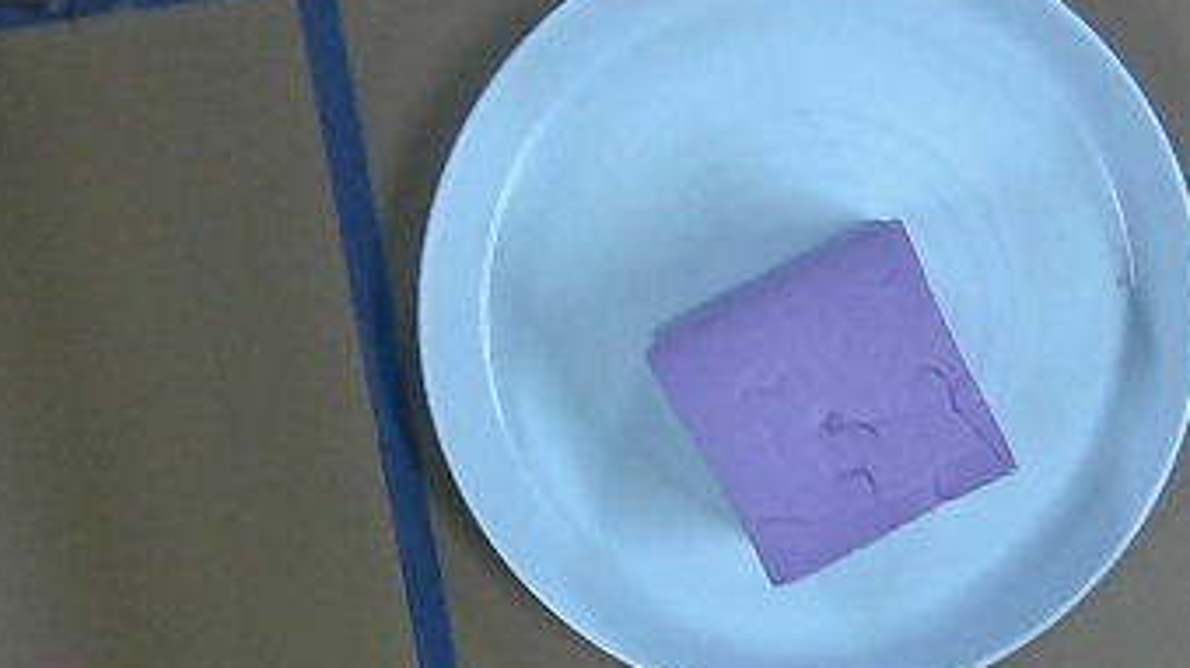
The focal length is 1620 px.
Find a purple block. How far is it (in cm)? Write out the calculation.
Position in the image: (827, 400)
Opposite edges: (766, 273), (892, 527)
Span in the image = √((892 − 766)² + (527 − 273)²) = 284 px
Actual span ≈ 6.0 cm
Depth = focal length × actual span ÷ span in the image = 1620 × 6.0 ÷ 284 = 34.2 cm
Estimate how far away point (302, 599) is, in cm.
41.5
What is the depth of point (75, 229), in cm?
39.6
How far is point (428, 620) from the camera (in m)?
0.42
